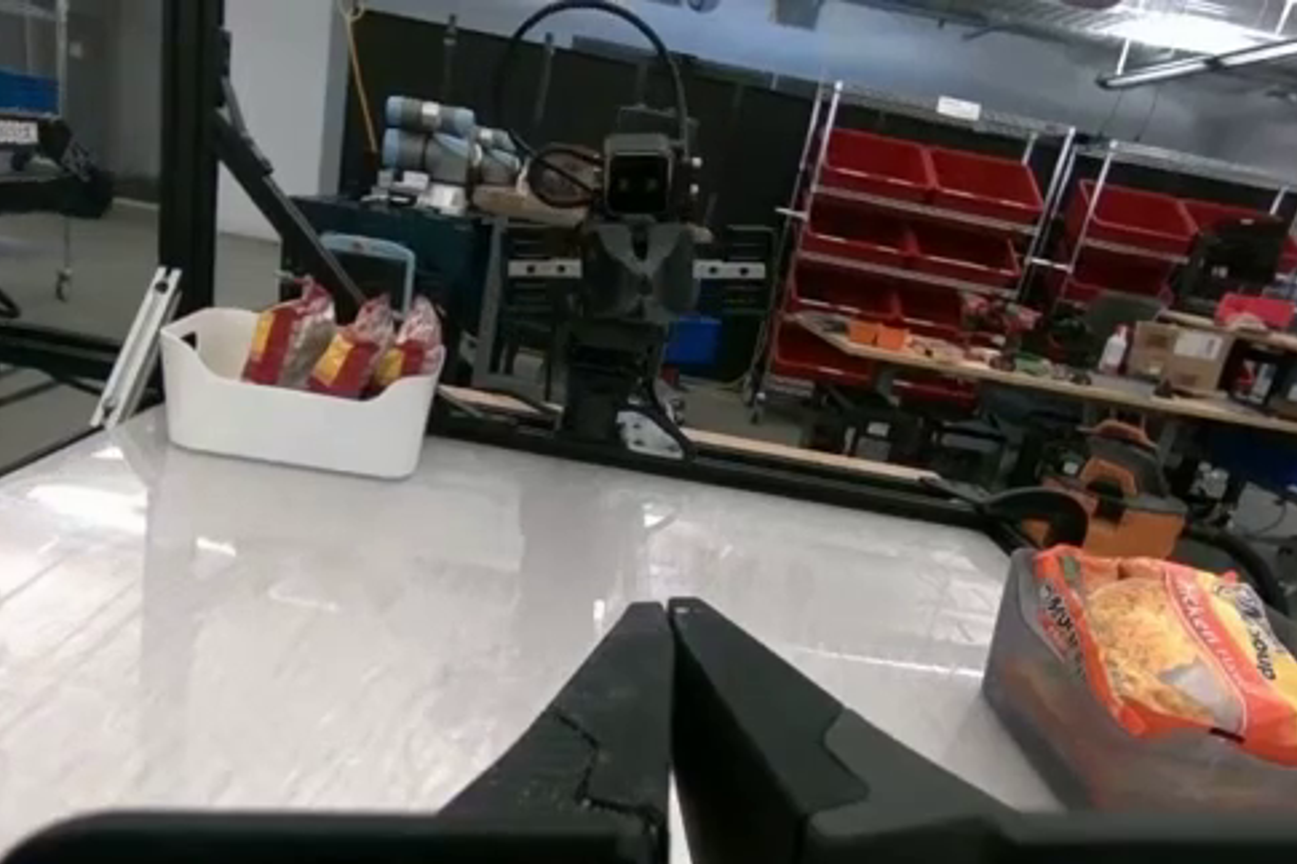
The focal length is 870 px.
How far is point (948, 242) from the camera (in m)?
4.202
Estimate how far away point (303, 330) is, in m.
0.605
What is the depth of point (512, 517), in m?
0.606
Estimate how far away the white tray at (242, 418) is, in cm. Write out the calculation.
True size ≈ 18.3 cm
Edge pixels: (163, 372), (427, 412)
Size in pixels = √((427 − 163)² + (412 − 372)²) = 267 px
Depth = focal length × true size ÷ size in pixels = 870 × 18.3 ÷ 267 = 59.6 cm
